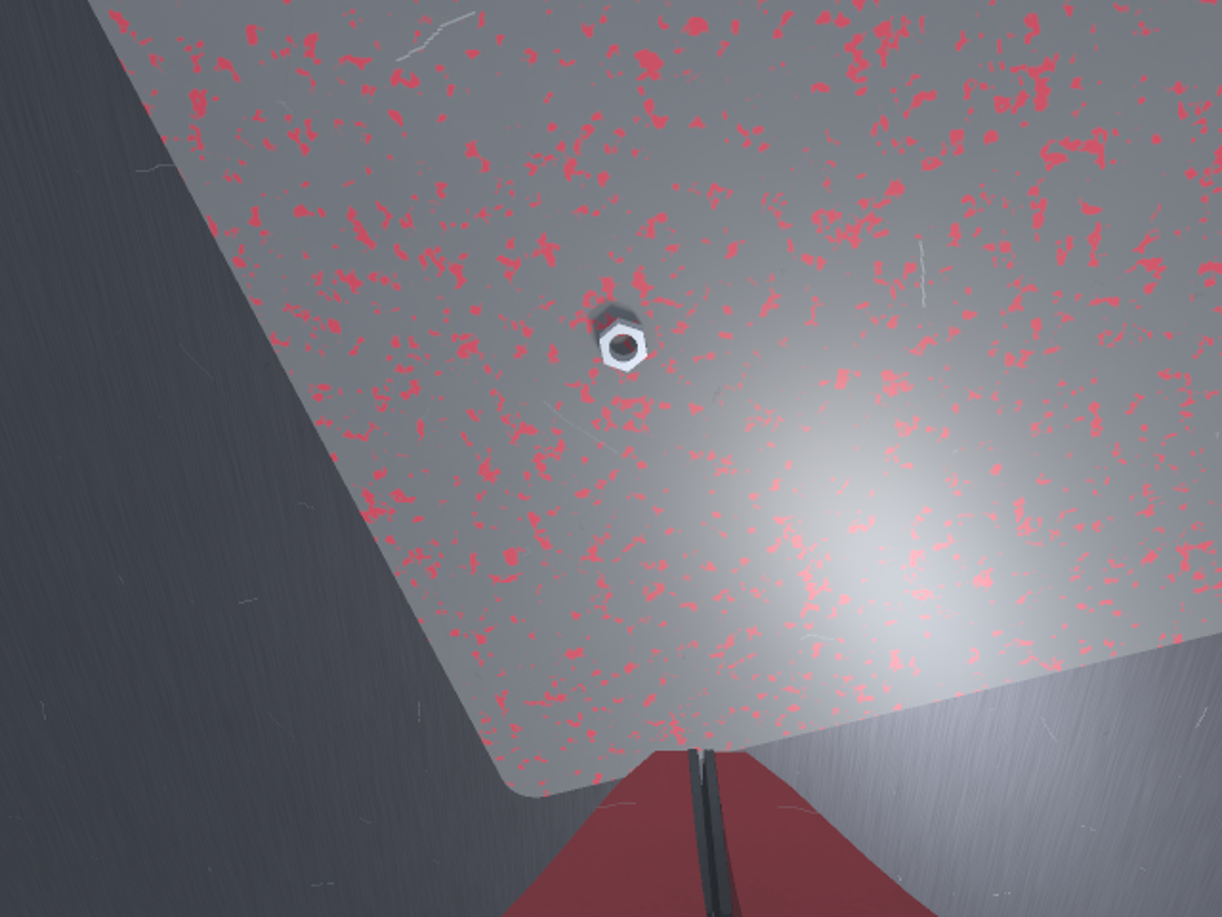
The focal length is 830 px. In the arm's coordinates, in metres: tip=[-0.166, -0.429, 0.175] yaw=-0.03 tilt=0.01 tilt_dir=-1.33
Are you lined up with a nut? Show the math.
Nut: at (623, 360)
Going straight down, the gripper lands at: (658, 343)
Offset right in the image ≈ -0.013 m
Offset up in the image ≈ -0.004 m
Image right, in the arm's axes = (cos(yaw), sin(yaw)) = (cos(-0.03), sin(-0.03)) = (1.000, -0.030)
Image up, in the arm's axes = (-sin(yaw), cos(yaw)) = (0.030, 1.000)
Move = offset right × image right + offset up × image up = -0.013 × (1.000, -0.030) + (-0.004) × (0.030, 1.000) = (-0.013, -0.004) m
Goal = tip + move = (-0.166, -0.429) + (-0.013, -0.004) = (-0.179, -0.433) m
Distance to move = √((-0.013)² + (-0.004)²) = 0.014 m
Lined up (within 0.02 m)? 0.014 < 0.02, so yes
